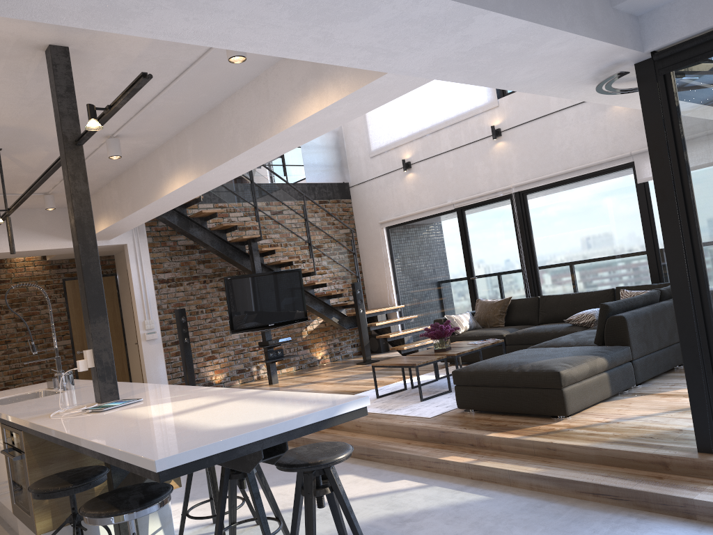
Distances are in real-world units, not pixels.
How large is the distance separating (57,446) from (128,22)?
2.37 metres

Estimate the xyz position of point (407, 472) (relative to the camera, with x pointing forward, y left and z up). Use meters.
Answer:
(4.27, -0.35, -1.35)

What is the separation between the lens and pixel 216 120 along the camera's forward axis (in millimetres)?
4785

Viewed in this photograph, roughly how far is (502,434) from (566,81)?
225 centimetres

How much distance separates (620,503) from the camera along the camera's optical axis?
10.4 feet

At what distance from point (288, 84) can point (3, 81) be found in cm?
171

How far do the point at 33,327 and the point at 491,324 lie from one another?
6470 mm

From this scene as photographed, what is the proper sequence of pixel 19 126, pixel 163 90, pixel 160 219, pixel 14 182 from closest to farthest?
pixel 163 90 → pixel 19 126 → pixel 14 182 → pixel 160 219

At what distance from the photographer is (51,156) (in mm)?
5428

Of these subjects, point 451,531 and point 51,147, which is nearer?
point 451,531

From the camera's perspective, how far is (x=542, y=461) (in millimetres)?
3751

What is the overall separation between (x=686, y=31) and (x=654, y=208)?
14.2 ft

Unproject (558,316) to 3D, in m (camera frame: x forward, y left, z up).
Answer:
(7.18, -2.34, -0.46)

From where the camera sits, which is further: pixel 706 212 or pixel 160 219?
pixel 160 219

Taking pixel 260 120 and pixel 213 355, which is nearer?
pixel 260 120

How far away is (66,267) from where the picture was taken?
930 centimetres

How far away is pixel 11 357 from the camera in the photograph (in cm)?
871

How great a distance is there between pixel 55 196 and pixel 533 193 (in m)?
5.80

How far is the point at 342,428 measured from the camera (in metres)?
5.39

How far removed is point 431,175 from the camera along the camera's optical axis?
9.20 metres

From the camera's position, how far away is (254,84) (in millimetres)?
4318

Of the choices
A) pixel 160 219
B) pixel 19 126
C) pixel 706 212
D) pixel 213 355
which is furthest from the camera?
pixel 213 355

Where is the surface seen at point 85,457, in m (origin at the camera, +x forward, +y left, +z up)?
(3.41, 1.50, -1.00)
